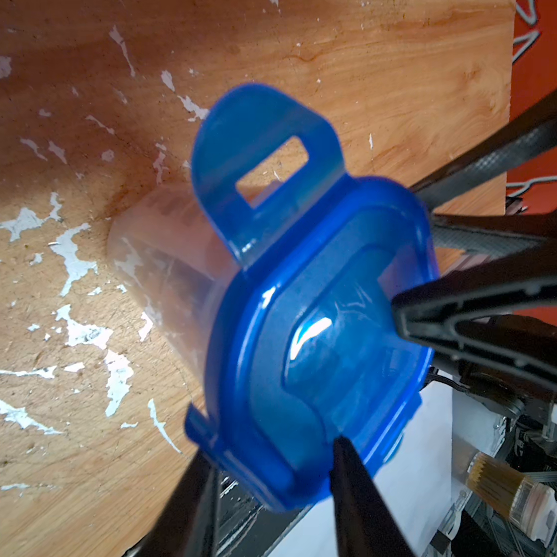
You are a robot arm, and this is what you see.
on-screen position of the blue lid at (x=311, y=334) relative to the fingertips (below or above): above
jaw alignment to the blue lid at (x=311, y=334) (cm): 0.9 right / 3.3 up
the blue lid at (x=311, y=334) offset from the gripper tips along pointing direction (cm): 1.0
